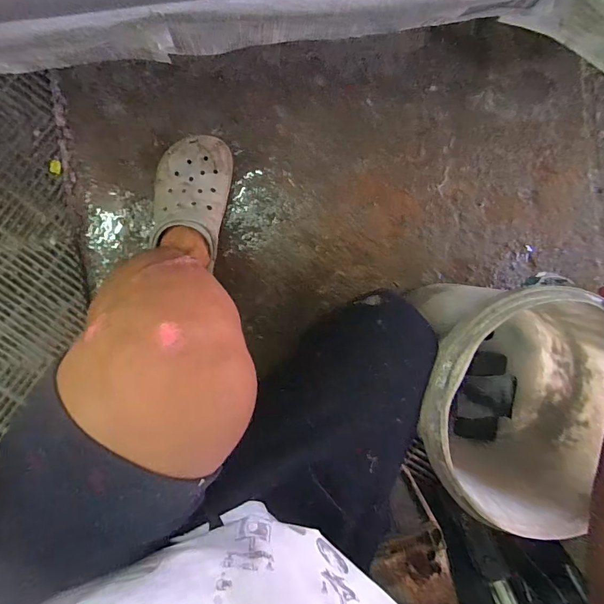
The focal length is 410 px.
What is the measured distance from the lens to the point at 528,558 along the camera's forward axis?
68.4 centimetres

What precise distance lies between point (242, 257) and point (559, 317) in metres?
0.510

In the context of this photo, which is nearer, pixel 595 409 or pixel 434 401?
pixel 434 401

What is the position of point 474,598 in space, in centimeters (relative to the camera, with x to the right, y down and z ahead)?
(27.9, 47.3, 69.6)

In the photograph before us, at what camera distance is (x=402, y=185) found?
0.718 meters

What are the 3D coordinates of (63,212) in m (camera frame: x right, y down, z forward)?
(-0.399, -0.152, 0.680)

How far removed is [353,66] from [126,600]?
0.730 m

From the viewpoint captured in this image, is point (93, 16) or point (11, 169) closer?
point (93, 16)

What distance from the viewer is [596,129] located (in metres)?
0.698

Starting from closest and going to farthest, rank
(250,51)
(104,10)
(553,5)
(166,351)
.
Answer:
(166,351)
(104,10)
(553,5)
(250,51)

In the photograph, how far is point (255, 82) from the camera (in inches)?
26.42

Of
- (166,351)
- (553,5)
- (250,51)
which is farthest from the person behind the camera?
(250,51)

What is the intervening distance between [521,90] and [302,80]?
39.4 centimetres

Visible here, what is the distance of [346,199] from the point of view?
0.715 meters

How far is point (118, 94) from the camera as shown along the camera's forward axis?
2.179 feet

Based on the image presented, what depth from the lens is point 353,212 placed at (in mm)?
721

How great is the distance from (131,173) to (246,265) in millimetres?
254

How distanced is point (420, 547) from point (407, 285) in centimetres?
40.8

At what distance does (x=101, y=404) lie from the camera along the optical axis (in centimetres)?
22.9

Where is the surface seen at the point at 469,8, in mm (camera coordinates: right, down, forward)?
(211, -370, 481)

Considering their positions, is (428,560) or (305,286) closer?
(428,560)

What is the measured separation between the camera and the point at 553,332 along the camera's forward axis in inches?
24.49

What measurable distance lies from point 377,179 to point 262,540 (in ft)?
1.906
